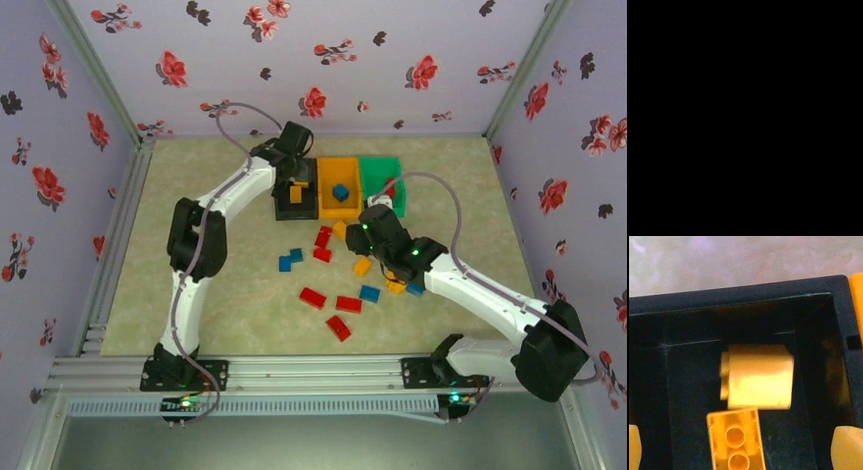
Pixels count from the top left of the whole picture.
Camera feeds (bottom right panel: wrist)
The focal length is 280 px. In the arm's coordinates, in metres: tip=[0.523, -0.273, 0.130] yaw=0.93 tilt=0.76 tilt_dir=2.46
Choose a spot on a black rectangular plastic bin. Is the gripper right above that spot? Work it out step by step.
Black rectangular plastic bin: pixel (719, 296)
Going straight down, the gripper lands at: (731, 415)
Error right in the image ≈ -0.007 m
Error up in the image ≈ 0.057 m
Image right, in the arm's axes = (cos(yaw), sin(yaw)) = (cos(0.93), sin(0.93)) = (0.598, 0.802)
Image up, in the arm's axes = (-sin(yaw), cos(yaw)) = (-0.802, 0.598)
Move = error right × image right + error up × image up = -0.007 × (0.598, 0.802) + 0.057 × (-0.802, 0.598) = (-0.050, 0.028) m
New position = tip + move = (0.523, -0.273) + (-0.050, 0.028) = (0.473, -0.245) m
Length of the move = √((-0.050)² + 0.028²) = 0.057 m
Lined up (within 0.02 m)? 0.057 ≥ 0.02, so no
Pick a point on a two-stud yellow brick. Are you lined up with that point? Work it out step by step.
Two-stud yellow brick: pixel (736, 459)
Going straight down, the gripper lands at: (731, 415)
Error right in the image ≈ 0.003 m
Error up in the image ≈ -0.026 m
Image right, in the arm's axes = (cos(yaw), sin(yaw)) = (cos(0.93), sin(0.93)) = (0.598, 0.802)
Image up, in the arm's axes = (-sin(yaw), cos(yaw)) = (-0.802, 0.598)
Move = error right × image right + error up × image up = 0.003 × (0.598, 0.802) + (-0.026) × (-0.802, 0.598) = (0.023, -0.013) m
New position = tip + move = (0.523, -0.273) + (0.023, -0.013) = (0.546, -0.286) m
Length of the move = √(0.023² + (-0.013)²) = 0.026 m
Lined up (within 0.02 m)? 0.026 ≥ 0.02, so no
